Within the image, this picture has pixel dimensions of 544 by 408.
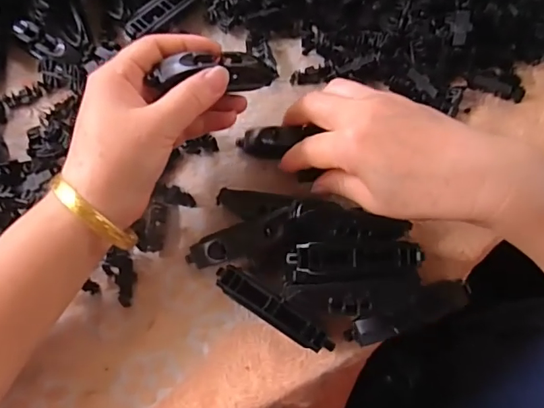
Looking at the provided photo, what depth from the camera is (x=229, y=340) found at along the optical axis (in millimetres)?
293

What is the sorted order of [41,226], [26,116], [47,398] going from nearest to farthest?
1. [41,226]
2. [47,398]
3. [26,116]

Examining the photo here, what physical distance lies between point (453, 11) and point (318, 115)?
5.56 inches

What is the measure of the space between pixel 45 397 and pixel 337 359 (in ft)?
0.59

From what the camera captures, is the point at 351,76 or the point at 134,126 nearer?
the point at 134,126

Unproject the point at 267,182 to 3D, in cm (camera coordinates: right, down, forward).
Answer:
(-0.3, -1.5, 32.7)

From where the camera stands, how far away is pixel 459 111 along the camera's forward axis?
340 millimetres

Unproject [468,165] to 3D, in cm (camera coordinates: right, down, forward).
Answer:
(10.2, -2.0, 24.3)

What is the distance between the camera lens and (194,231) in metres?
0.32

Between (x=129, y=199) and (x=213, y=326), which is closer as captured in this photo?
(x=129, y=199)

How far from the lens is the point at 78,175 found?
0.24 metres

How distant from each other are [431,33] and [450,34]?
0.01m

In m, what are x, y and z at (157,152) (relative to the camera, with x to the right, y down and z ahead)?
(-0.060, -0.027, 0.247)

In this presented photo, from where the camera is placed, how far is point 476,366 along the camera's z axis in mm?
403

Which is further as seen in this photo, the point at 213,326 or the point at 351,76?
the point at 351,76

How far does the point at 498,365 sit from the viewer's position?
1.269ft

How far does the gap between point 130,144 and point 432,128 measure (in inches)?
6.32

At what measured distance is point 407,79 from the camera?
0.33 metres

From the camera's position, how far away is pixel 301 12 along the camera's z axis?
36.1 cm

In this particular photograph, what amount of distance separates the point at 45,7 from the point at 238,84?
167mm

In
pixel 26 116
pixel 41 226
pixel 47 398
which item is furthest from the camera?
pixel 26 116

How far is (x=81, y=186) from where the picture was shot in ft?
0.78

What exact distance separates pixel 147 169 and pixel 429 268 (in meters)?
0.19
